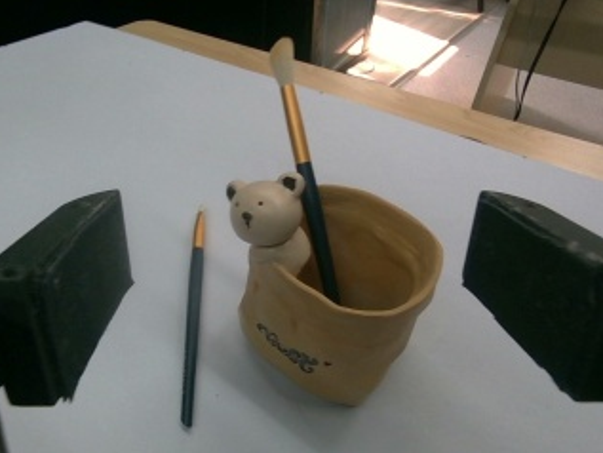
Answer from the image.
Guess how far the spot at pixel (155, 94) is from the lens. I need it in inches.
16.7
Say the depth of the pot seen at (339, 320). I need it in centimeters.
15.2
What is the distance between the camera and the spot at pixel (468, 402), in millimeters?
205
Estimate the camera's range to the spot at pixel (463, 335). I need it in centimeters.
23.2
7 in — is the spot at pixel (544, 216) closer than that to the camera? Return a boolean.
True
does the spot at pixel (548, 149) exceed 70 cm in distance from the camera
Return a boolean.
False
